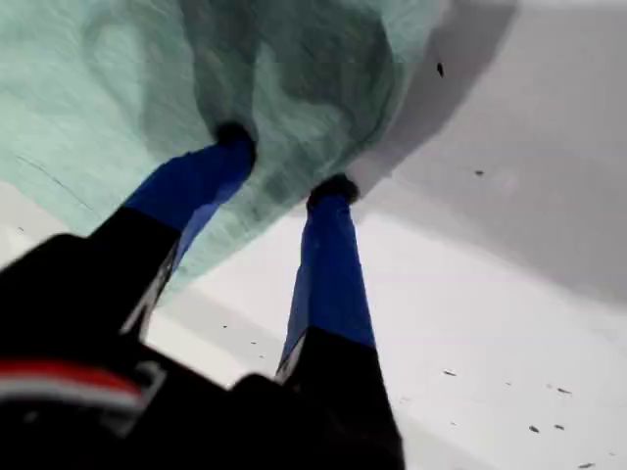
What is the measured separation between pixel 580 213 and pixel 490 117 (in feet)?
0.126

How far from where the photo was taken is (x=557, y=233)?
140mm

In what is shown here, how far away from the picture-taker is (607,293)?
0.480 ft

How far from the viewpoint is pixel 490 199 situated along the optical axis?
0.461 feet

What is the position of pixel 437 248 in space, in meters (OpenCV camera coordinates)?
(0.042, 0.004, 0.158)

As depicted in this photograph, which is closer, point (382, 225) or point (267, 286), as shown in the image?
point (382, 225)

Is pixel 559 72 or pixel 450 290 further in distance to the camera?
pixel 450 290

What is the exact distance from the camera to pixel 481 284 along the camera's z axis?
6.33 inches

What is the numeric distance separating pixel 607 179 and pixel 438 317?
7.5 cm

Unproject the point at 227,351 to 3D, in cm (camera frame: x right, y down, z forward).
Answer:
(-4.3, 6.0, 24.9)

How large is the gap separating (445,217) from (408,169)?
0.020 meters

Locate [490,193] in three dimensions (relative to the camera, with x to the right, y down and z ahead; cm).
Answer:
(5.2, -1.2, 13.9)

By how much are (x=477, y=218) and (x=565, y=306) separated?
4.2 centimetres

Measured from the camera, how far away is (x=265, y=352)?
236 millimetres

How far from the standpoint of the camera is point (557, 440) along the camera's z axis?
7.63 inches

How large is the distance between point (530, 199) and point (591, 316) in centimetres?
4.8

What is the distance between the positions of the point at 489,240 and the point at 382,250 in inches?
1.38

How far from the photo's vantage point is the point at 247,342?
23.7 centimetres

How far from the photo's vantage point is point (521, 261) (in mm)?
150

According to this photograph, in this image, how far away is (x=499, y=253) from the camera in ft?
0.495

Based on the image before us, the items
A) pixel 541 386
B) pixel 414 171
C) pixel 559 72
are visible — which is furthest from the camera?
pixel 541 386

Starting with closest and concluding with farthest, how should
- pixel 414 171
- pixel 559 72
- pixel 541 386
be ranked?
pixel 559 72 < pixel 414 171 < pixel 541 386

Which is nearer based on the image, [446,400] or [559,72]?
[559,72]
